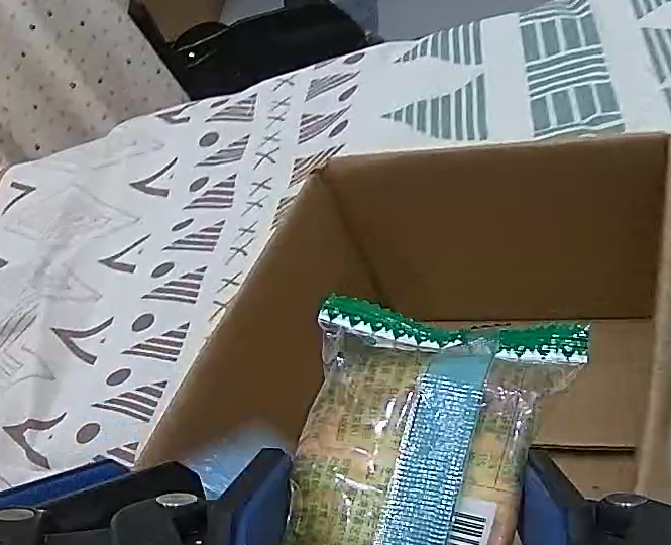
Question: What is the distance between the camera and the spot at <663, 529>? Answer in a sentence.
Answer: The depth is 8.3 cm.

Question: Need to know if the spot at <641, 174> is further from the camera than the spot at <99, 397>.
Answer: no

Question: How much distance separates the camera from the spot at <563, 13>? Tell me briefly.
Answer: Somewhere near 51.2 cm.

Question: how far away is the spot at <198, 180> from the spot at <663, 529>
Tell me briefly.
Answer: Roughly 52.1 cm in a straight line.

Question: Guess how far the spot at <198, 180> is from the lens. Tell me briefly.
Answer: Roughly 57.3 cm.

Question: The spot at <0, 21> or the spot at <222, 540>, farther from camera? Answer in a sentence.
Answer: It would be the spot at <0, 21>.

Question: I'd like to know the distance between the spot at <641, 174> and the spot at <0, 21>. Answer in a sentence.
Answer: The distance is about 77.6 cm.

